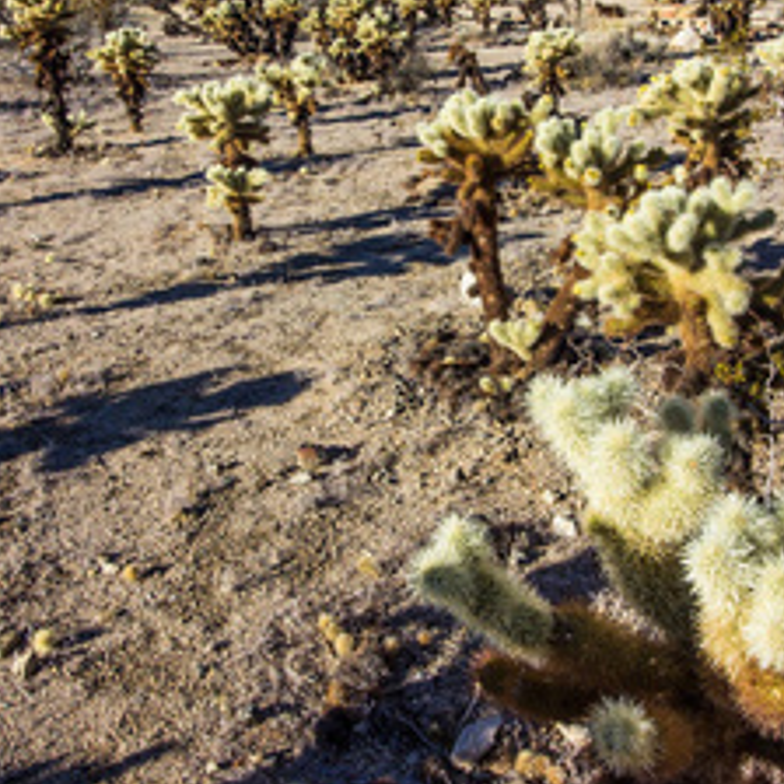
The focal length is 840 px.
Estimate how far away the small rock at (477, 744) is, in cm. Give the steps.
Endpoints: (501, 715), (453, 764)
Actual span ≈ 29.6 cm
Span in pixels = √((501 − 453)² + (764 − 715)²) = 69 px
Distance = focal length × actual span / span in pixels = 840 × 29.6 / 69 = 360.3 cm
